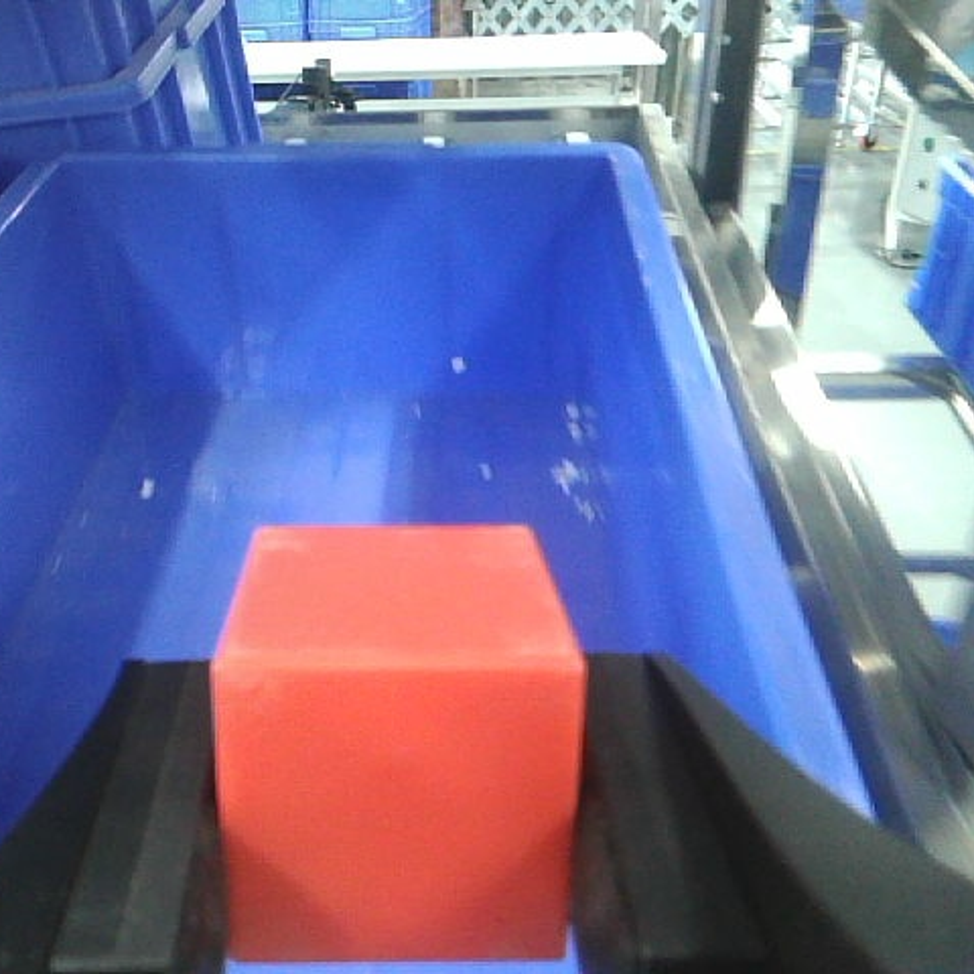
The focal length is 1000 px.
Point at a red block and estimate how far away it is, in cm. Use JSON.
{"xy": [398, 670], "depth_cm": 9.0}
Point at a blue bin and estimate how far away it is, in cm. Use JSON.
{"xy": [173, 354], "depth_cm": 65.4}
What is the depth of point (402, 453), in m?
0.613
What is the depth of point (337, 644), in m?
0.092
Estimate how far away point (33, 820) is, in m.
0.087
